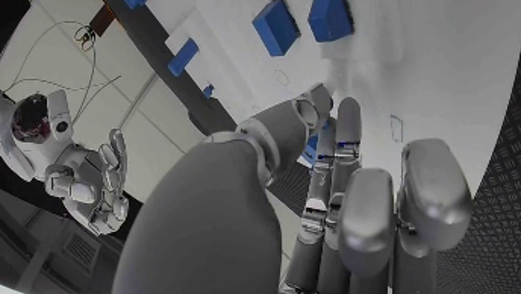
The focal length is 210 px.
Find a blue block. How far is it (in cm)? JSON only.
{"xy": [274, 23], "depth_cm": 9.7}
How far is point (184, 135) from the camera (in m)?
2.300
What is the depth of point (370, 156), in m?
0.166
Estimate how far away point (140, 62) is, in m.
1.509
